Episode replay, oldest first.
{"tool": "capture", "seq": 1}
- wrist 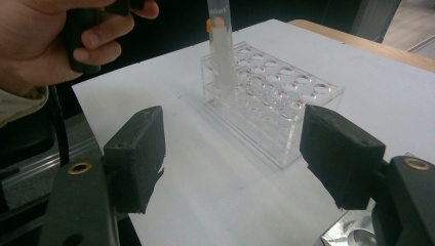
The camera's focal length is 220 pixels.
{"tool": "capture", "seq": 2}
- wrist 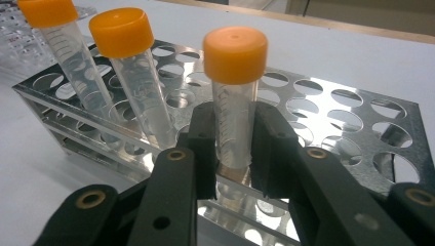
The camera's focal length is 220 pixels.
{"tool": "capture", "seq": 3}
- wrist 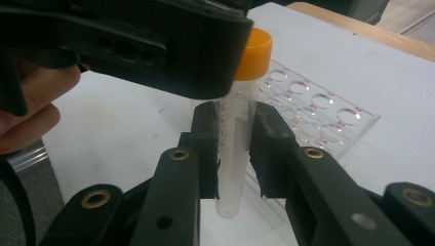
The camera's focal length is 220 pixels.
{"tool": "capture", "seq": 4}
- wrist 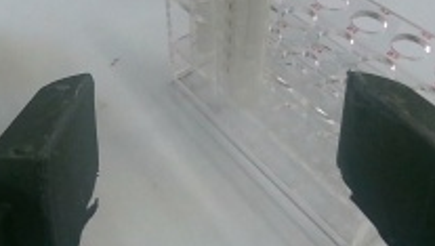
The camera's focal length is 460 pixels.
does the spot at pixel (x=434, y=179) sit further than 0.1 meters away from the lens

Nope

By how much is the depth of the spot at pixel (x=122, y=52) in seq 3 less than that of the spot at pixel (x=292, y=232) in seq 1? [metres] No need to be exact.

0.14

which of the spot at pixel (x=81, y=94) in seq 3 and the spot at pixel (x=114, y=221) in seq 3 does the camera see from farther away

spot at pixel (x=81, y=94) in seq 3

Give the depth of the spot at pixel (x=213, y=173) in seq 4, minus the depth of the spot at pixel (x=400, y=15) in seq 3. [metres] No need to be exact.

-1.74

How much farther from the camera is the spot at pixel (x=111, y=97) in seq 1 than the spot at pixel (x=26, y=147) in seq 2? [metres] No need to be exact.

0.15

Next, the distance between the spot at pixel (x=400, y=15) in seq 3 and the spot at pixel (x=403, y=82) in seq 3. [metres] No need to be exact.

2.37

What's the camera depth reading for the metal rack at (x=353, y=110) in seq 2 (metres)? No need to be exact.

0.13

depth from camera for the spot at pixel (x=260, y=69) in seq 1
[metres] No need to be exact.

0.27

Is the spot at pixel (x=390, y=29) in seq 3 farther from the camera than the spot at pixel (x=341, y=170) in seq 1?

Yep

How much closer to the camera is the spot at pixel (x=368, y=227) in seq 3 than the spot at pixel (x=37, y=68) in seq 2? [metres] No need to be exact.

0.21

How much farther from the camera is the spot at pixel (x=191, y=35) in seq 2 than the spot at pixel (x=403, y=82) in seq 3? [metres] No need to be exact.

0.08

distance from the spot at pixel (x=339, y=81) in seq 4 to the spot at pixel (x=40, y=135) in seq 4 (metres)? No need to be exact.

0.15

